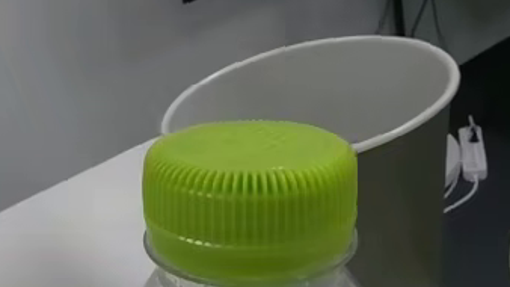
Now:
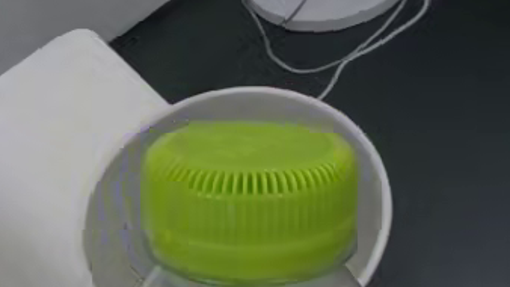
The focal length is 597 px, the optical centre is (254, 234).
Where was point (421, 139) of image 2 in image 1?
out of view
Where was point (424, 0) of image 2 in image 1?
[474, 183]
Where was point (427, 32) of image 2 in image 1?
[479, 207]
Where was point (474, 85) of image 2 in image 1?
out of view
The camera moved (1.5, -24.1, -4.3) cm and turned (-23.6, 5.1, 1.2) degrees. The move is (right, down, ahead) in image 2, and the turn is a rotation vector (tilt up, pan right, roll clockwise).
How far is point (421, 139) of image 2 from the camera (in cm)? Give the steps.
Match in image 1: out of view, so can't triangulate
Depth ≈ 155.9 cm
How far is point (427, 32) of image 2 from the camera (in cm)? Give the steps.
Match in image 1: (479, 207)
Lens distortion: small
Without the rotation = (479, 207) rotated by (23.6, -5.1, -1.2) degrees = (438, -59)
Parallax in y = -59 - 32 = -91 px
Pixels from centre = -59 - 234 = -293 px
Depth = (focal length · move down - pixels from centre · move ahead) / parallax = (597 · (-24.1) - (-293) · (-4.3)) / (-91) = (-14387.7 - 1259.9) / (-91) = -15647.6 / (-91) = 172.0 cm
